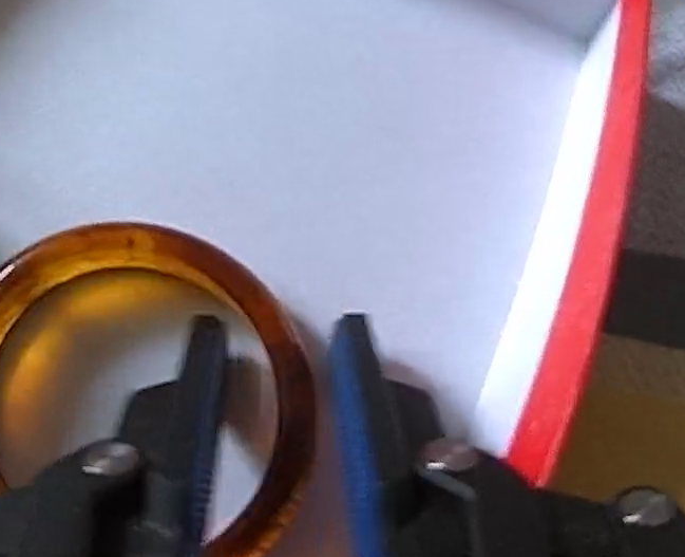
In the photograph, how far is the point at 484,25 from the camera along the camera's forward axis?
0.545ft

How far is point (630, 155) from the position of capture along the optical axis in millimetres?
110

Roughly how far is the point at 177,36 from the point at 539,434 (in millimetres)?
125

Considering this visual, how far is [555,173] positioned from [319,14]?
74 millimetres

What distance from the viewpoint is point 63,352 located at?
4.79 inches

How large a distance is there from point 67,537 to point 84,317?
0.07 metres

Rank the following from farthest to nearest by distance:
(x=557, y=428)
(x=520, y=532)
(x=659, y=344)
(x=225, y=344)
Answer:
(x=659, y=344) > (x=225, y=344) > (x=557, y=428) > (x=520, y=532)

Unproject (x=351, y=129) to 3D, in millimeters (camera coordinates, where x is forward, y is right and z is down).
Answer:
(150, 2, -35)

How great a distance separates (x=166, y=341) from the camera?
12.5 cm

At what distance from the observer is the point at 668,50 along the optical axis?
7.01 inches

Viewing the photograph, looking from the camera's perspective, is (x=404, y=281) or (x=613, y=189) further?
(x=404, y=281)

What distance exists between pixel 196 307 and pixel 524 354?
0.07 meters

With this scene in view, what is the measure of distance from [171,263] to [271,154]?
0.04m

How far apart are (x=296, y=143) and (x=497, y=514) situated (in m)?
0.10

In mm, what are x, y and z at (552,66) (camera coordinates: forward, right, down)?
(166, 59, -56)

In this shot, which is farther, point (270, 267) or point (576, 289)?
point (270, 267)

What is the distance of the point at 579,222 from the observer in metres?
0.12

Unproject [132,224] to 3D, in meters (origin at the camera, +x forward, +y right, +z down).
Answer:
(0.123, -0.041, -0.010)

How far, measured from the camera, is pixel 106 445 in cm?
8.3

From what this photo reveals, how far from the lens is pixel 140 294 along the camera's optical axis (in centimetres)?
12.7

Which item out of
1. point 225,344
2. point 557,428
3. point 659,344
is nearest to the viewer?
point 557,428

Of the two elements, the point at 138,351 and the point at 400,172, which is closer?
the point at 138,351

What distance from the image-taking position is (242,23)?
0.16 metres
